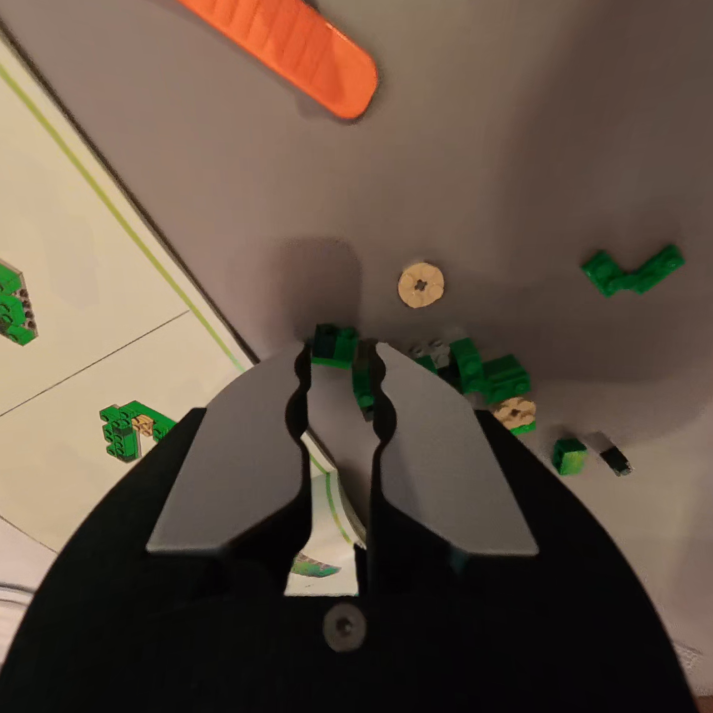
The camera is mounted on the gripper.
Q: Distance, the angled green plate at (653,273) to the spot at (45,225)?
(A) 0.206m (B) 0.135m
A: A
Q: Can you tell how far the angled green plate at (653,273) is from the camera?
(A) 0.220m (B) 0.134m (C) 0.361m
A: B
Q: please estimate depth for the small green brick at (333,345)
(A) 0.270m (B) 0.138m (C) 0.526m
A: B
